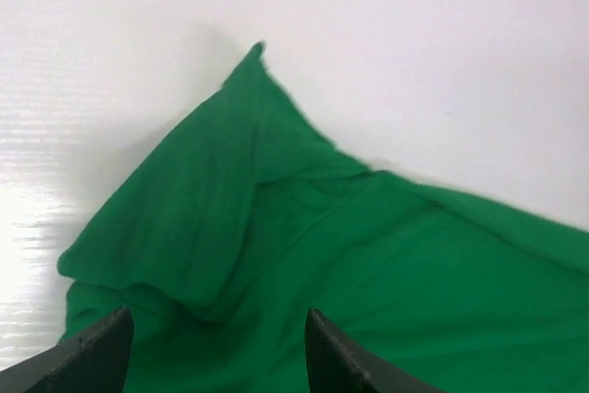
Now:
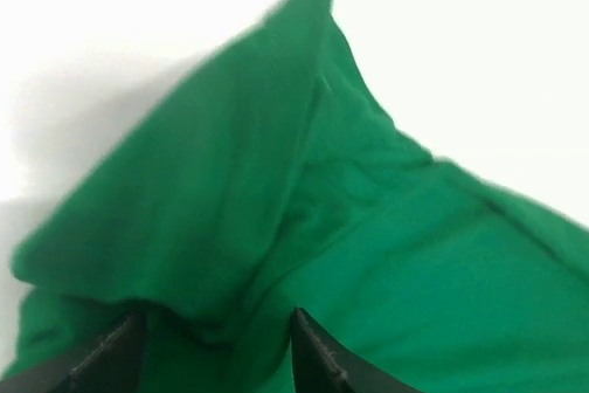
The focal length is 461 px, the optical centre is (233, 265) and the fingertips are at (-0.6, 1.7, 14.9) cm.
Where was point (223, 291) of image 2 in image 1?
[209, 284]
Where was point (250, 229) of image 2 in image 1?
[224, 238]
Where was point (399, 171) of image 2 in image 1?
[343, 183]
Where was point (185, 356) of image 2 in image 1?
[184, 327]
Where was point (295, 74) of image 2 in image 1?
[243, 123]
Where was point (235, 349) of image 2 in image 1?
[226, 325]
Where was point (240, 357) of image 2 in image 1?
[230, 331]
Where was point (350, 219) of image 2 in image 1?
[307, 223]
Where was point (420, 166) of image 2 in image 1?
[361, 178]
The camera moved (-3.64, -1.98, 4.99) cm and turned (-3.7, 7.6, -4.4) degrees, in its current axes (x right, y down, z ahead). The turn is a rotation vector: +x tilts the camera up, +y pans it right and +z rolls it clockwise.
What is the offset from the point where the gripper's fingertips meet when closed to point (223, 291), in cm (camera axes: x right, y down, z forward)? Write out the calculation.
In image 1: (209, 284)
Lens distortion: small
Without the rotation = (209, 284) rotated by (3.7, -7.6, 4.4) degrees = (147, 250)
Parallax in x = 147 - 223 = -76 px
Pixels from centre = 147 - 233 = -86 px
Depth = (focal length · move right - pixels from centre · move ahead) / parallax = (461 · (-3.64) - (-86) · 4.99) / (-76) = (-1678.04 - (-429.14)) / (-76) = -1248.9 / (-76) = 16.4 cm
Right of the camera = (x - centre x) · depth / focal length = (223 - 233) · 16.4 / 461 = -0.4 cm
Down from the camera = (y - centre y) · depth / focal length = (291 - 265) · 16.4 / 461 = 0.9 cm
Offset = (right, down, depth) - fingertips = (-0.4, 0.9, 16.4) - (-0.6, 1.7, 14.9) = (0.2, -0.8, 1.5) cm
If I closed now, would that point be between the fingertips? maybe
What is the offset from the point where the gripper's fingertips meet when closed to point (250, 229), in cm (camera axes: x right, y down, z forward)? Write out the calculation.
In image 1: (224, 238)
Lens distortion: small
Without the rotation = (224, 238) rotated by (3.7, -7.6, 4.4) degrees = (165, 204)
Parallax in x = 165 - 250 = -85 px
Pixels from centre = 165 - 233 = -68 px
Depth = (focal length · move right - pixels from centre · move ahead) / parallax = (461 · (-3.64) - (-68) · 4.99) / (-85) = (-1678.04 - (-339.32)) / (-85) = -1338.72 / (-85) = 15.7 cm
Right of the camera = (x - centre x) · depth / focal length = (250 - 233) · 15.7 / 461 = 0.6 cm
Down from the camera = (y - centre y) · depth / focal length = (229 - 265) · 15.7 / 461 = -1.2 cm
Offset = (right, down, depth) - fingertips = (0.6, -1.2, 15.7) - (-0.6, 1.7, 14.9) = (1.2, -2.9, 0.8) cm
If I closed now, would that point be between the fingertips? no
